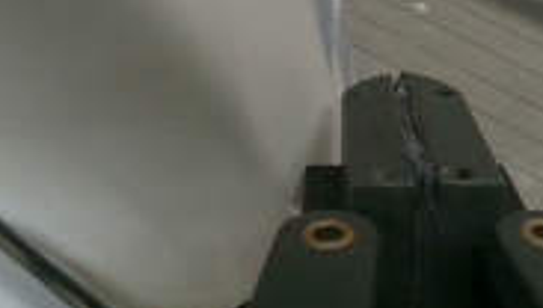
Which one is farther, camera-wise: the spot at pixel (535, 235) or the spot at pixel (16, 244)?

the spot at pixel (16, 244)

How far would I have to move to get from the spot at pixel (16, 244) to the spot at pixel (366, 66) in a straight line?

approximately 11.5 cm

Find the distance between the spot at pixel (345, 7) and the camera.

approximately 21.0 cm

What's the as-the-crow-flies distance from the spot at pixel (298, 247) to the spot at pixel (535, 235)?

approximately 2.7 cm

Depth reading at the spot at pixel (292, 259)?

approximately 7.0 cm

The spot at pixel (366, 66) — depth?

approximately 20.0 cm

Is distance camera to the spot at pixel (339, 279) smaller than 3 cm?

no

